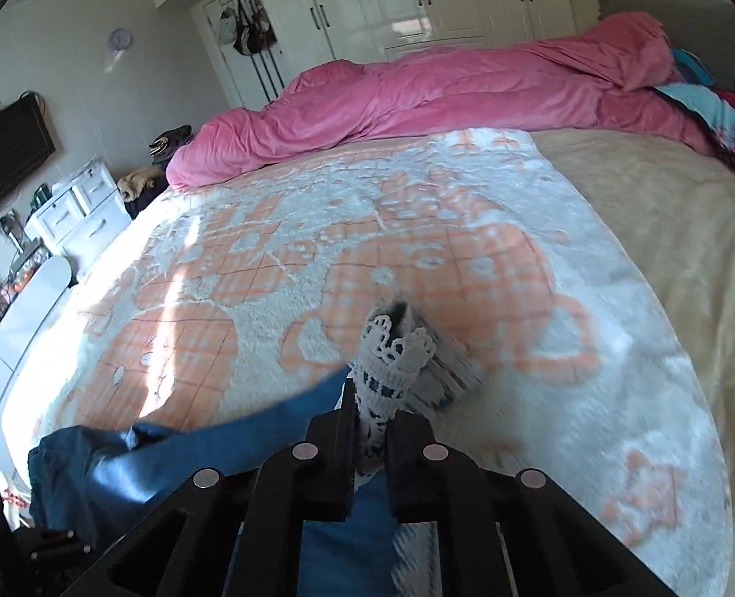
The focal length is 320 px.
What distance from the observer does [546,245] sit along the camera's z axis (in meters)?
0.244

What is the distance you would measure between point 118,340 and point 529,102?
846mm

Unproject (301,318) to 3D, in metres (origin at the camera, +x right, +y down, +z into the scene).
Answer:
(-0.060, 0.018, 0.283)

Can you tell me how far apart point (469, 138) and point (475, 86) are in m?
0.217

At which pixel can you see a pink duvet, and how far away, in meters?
(424, 99), 0.593 meters

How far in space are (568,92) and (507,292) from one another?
1.945 feet

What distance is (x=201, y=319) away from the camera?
0.331 meters

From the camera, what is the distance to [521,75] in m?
0.544

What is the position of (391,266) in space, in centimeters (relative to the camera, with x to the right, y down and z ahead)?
(2.3, -3.1, 30.2)

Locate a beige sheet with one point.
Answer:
(684, 240)

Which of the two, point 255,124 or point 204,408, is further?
point 255,124

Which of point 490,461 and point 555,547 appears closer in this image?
point 555,547

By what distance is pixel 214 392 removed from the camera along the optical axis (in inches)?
9.80

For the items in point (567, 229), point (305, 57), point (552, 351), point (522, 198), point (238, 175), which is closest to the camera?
point (552, 351)

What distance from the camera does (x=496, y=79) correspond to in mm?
556

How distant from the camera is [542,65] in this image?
554 mm

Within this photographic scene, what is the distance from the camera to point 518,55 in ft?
1.926

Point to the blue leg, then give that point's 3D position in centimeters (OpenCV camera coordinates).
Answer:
[227, 447], at (-9.6, 10.0, 18.4)

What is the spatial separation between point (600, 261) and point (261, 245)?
396mm

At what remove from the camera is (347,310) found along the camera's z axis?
275mm
